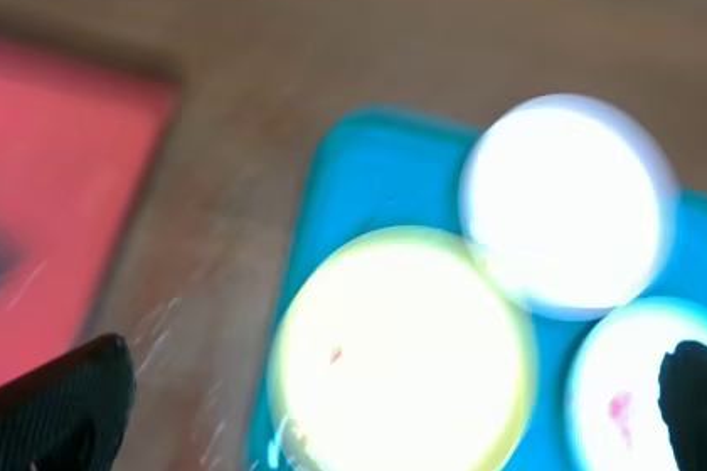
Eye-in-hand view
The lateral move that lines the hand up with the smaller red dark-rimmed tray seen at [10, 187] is 27.5 centimeters left.
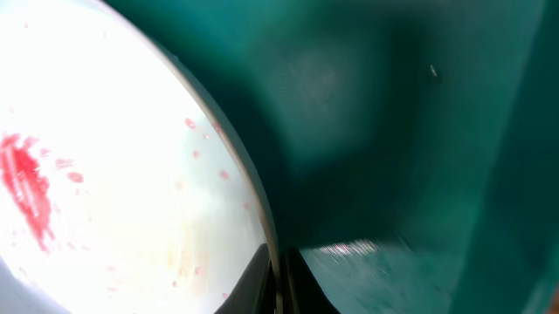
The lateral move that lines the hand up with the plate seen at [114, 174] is 6.7 centimeters left.
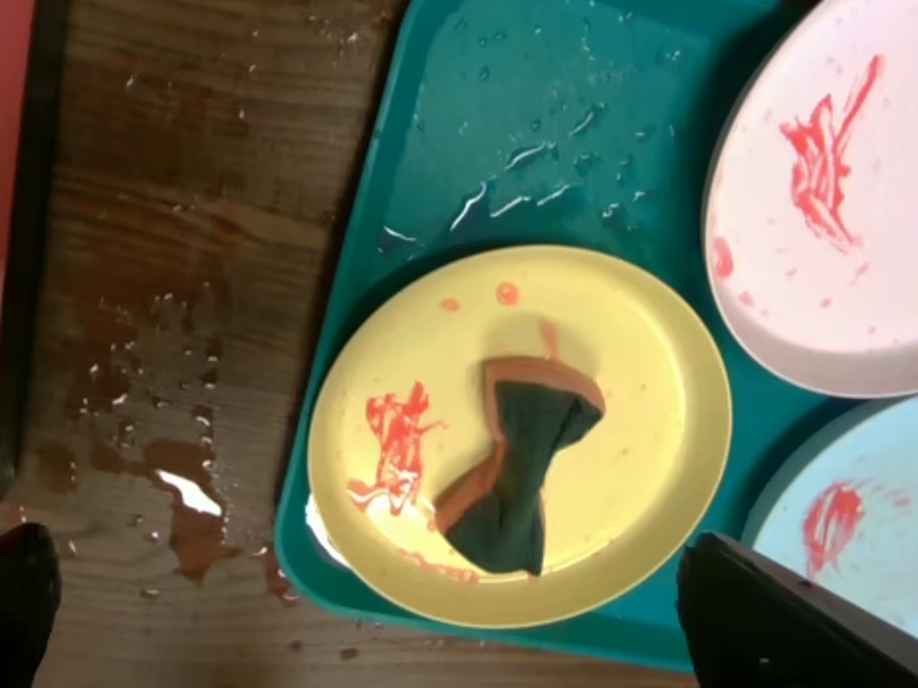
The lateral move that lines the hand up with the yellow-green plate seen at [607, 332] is 10.5 centimeters right.
